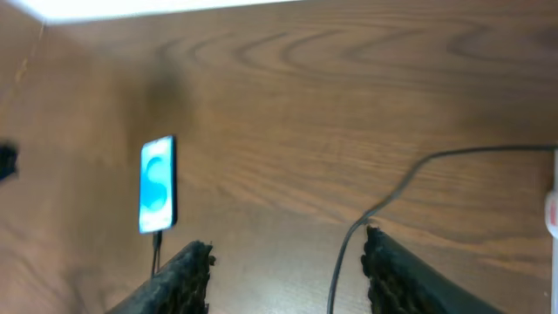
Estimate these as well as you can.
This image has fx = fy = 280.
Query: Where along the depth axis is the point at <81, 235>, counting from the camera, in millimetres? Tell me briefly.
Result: It's about 533 mm away.
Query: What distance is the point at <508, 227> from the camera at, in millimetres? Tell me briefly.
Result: The depth is 295 mm.
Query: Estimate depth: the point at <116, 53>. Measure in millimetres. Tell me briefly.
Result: The depth is 645 mm.
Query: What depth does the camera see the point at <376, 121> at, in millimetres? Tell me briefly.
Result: I'd estimate 378 mm.
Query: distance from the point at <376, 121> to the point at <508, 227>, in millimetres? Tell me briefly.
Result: I'd say 184 mm.
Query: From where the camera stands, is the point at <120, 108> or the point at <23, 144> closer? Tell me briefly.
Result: The point at <120, 108> is nearer.
